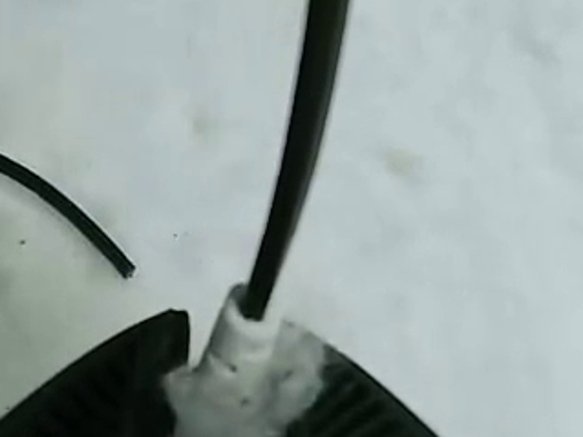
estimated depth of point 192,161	8.8 inches
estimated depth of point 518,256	8.5 inches
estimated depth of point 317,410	4.5 inches
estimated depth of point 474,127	8.9 inches
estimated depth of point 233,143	8.8 inches
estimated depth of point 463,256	8.5 inches
